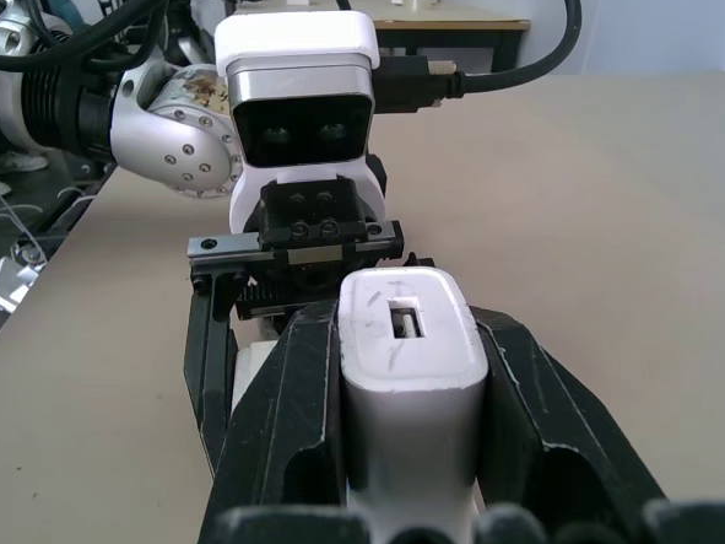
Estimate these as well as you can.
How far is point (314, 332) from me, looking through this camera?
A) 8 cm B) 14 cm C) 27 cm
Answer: A
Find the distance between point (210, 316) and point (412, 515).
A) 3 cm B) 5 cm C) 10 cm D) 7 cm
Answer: C
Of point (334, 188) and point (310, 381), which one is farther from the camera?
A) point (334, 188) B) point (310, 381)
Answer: A
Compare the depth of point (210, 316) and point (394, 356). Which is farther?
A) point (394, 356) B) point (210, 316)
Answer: B
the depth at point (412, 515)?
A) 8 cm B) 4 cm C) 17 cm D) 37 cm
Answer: A
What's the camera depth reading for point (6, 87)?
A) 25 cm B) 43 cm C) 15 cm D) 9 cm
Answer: A
